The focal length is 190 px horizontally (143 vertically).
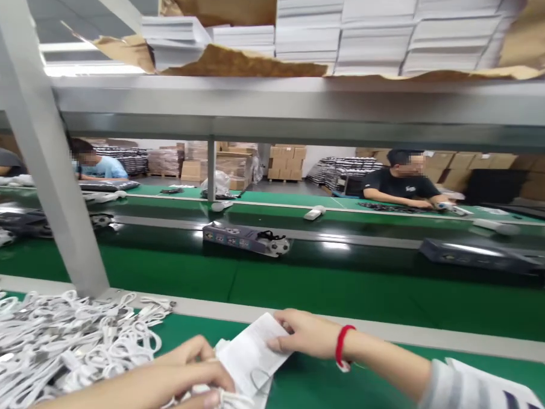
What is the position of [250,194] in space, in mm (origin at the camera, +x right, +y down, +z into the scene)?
(-166, -101, 1383)

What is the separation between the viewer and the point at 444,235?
1.324 m

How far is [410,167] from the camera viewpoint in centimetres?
143.6

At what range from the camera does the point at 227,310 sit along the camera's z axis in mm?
366

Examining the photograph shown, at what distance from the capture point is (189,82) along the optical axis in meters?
0.225

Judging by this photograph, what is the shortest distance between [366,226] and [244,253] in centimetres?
140.5

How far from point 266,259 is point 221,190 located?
750mm

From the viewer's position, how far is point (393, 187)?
1604 mm

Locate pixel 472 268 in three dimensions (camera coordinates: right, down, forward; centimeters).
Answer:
(64.4, 27.5, 71.1)

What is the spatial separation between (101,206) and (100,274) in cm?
107.9

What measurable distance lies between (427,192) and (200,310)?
190.1 centimetres

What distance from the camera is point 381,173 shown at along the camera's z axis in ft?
5.500

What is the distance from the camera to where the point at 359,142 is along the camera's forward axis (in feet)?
3.806

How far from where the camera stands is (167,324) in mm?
332

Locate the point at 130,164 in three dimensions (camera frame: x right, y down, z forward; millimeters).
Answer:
(-4407, -1653, 5330)

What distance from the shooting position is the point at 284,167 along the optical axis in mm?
5500
